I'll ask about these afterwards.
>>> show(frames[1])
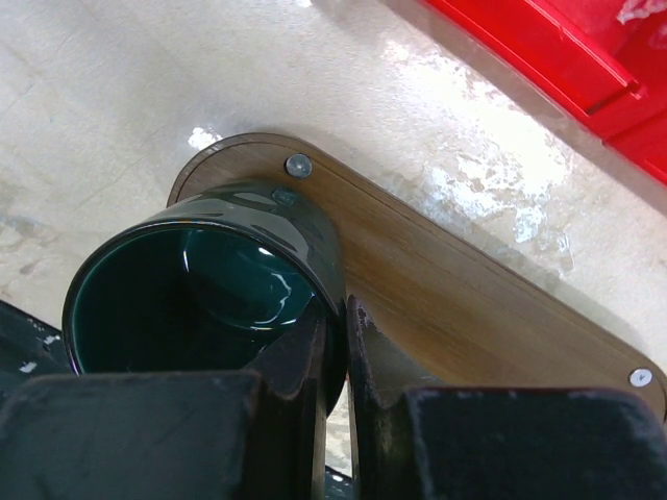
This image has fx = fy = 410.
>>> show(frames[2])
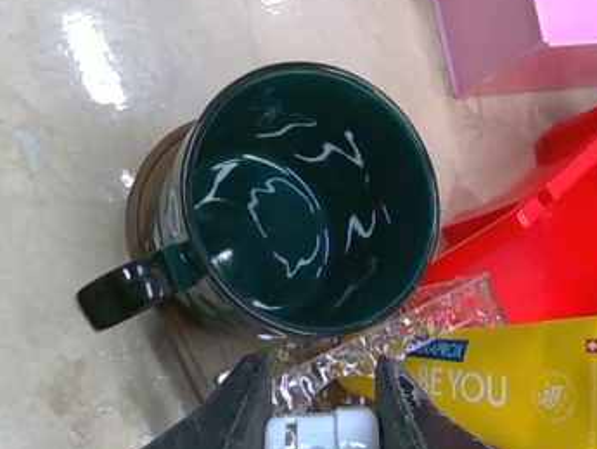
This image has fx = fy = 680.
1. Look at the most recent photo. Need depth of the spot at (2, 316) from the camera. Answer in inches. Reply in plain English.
Depth: 11.1 inches.
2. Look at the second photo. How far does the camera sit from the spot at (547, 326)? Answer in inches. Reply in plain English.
Approximately 7.3 inches.
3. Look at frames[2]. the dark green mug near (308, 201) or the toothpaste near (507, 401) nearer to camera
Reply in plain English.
The toothpaste is nearer.
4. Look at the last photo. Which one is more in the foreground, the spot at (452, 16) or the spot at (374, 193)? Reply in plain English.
The spot at (374, 193) is closer to the camera.
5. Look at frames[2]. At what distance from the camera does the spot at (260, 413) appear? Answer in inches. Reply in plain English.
4.4 inches, roughly.
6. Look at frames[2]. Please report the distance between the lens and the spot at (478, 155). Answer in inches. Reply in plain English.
The depth is 14.9 inches.
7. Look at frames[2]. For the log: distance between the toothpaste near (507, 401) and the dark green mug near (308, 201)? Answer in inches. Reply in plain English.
Just about 5.1 inches.
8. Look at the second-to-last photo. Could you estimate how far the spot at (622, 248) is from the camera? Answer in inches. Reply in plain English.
It's about 8.9 inches away.
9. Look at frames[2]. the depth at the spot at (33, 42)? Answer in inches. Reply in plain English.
Around 12.1 inches.
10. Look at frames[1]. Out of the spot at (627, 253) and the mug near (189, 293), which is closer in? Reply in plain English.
Pretty sure it's the mug near (189, 293).
